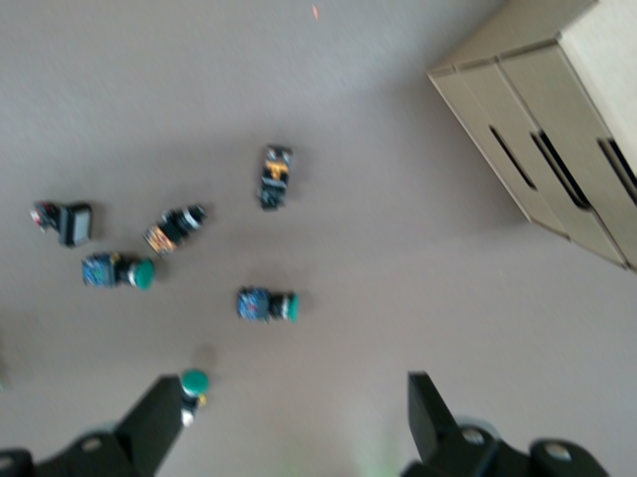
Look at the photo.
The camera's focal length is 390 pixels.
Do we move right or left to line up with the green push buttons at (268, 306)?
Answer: left
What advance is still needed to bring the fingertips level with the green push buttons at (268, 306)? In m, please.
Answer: 0.350 metres
